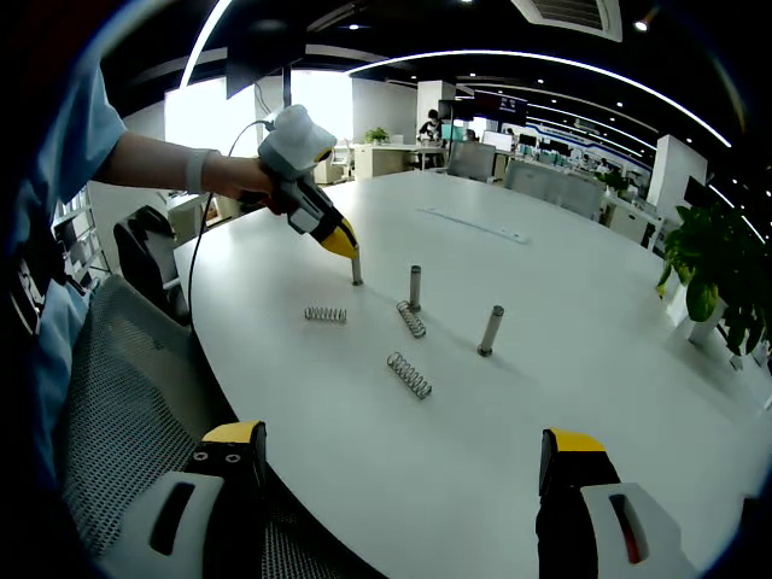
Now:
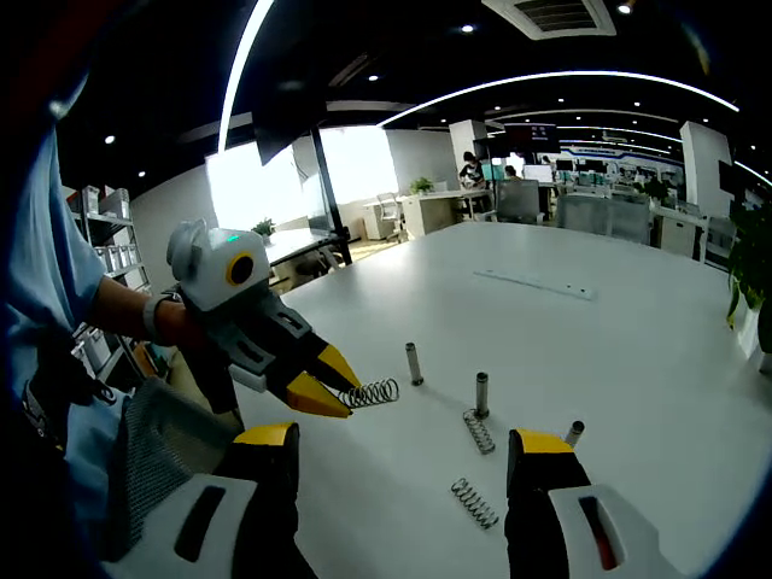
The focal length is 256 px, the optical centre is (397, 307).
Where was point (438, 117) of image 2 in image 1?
[409, 74]
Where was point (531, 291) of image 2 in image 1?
[467, 228]
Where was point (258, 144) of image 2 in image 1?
[228, 78]
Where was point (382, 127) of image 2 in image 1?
[350, 75]
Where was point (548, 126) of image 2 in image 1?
[519, 100]
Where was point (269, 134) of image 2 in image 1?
[241, 69]
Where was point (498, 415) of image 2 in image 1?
[429, 310]
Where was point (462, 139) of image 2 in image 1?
[428, 98]
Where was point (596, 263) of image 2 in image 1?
[534, 219]
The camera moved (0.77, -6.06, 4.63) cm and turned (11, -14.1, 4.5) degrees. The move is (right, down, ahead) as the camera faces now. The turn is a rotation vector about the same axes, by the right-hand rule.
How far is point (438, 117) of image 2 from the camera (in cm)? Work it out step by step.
Same point in image 1: (409, 74)
Lens distortion: too large to triangulate
Depth by eye ≈ 459.5 cm
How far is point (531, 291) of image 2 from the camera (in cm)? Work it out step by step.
Same point in image 1: (467, 228)
Lens distortion: too large to triangulate
Depth by eye ≈ 47.1 cm
